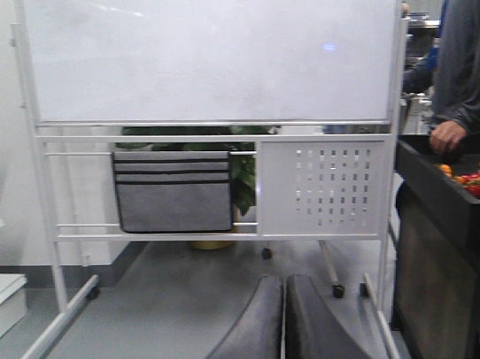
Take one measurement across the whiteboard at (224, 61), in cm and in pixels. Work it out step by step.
Real span ≈ 115.8 cm
Edge pixels: (28, 61), (395, 61)
Span in pixels = 395 − 28 = 367 px
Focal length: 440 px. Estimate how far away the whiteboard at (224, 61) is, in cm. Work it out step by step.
Depth = focal length × real span / span in pixels = 440 × 115.8 / 367 = 138.8 cm
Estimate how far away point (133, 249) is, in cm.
229.2
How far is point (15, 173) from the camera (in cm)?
188.2
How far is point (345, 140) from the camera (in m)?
1.462
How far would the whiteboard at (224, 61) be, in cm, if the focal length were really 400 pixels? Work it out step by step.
Depth = focal length × real span / span in pixels = 400 × 115.8 / 367 = 126.2 cm
